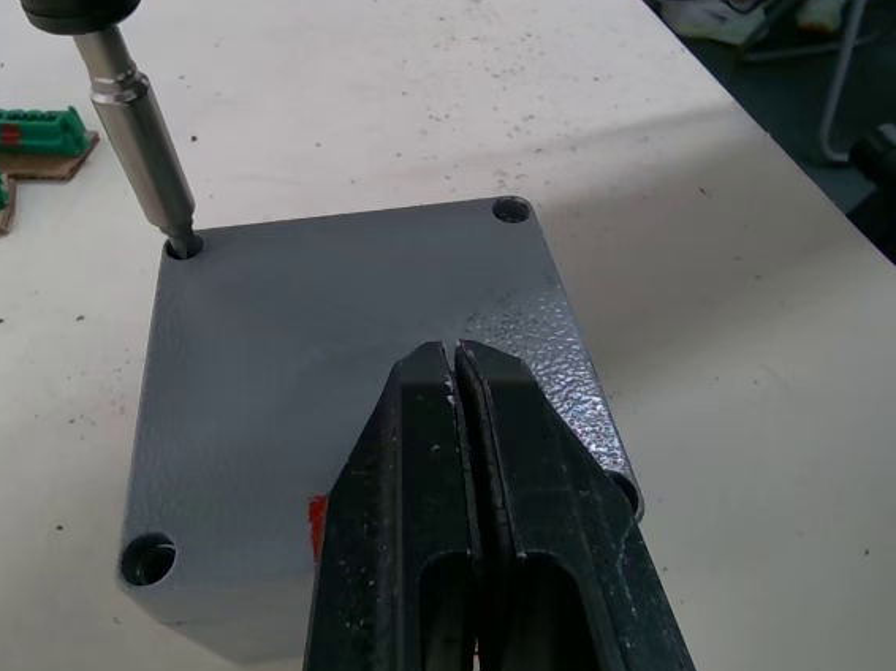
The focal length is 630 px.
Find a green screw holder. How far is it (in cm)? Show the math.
Location: (46, 132)
Edges: (18, 109), (18, 151)
Span in pixels = 151 − 109 = 42 px
True span ≈ 1.5 cm
Depth = focal length × true span ÷ span in pixels = 630 × 1.5 ÷ 42 = 22.5 cm
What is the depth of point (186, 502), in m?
0.10
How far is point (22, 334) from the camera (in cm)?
18.5
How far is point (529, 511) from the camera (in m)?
0.06
